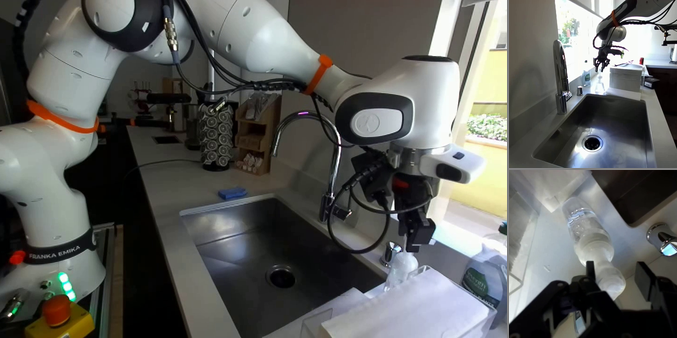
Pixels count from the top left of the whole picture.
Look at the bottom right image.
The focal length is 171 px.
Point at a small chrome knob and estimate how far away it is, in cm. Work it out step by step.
Pixel: (664, 239)
Opposite edges: (656, 248), (672, 231)
Span in the image = sqrt((672 - 656)^2 + (248 - 231)^2) = 23 px
Real span: about 3.9 cm
Distance from the camera = focal length * real span / span in the image = 171 * 3.9 / 23 = 29.0 cm
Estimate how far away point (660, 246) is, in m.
0.292
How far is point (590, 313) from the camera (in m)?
0.104
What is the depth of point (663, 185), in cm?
38.0
